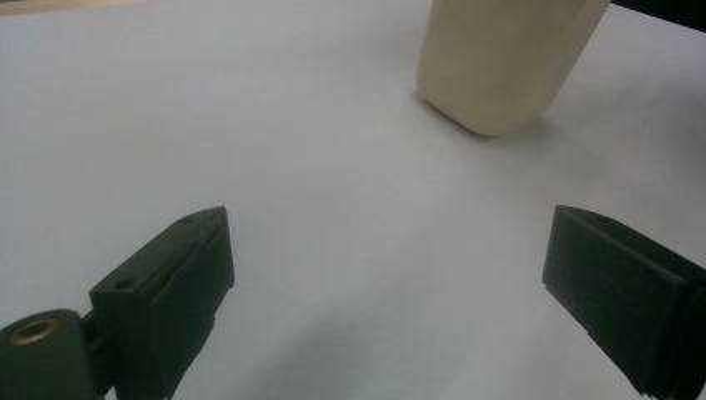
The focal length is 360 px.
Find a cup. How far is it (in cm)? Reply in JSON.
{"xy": [503, 62], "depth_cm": 19.9}
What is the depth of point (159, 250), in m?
0.071
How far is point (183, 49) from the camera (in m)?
0.285
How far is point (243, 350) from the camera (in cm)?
13.6
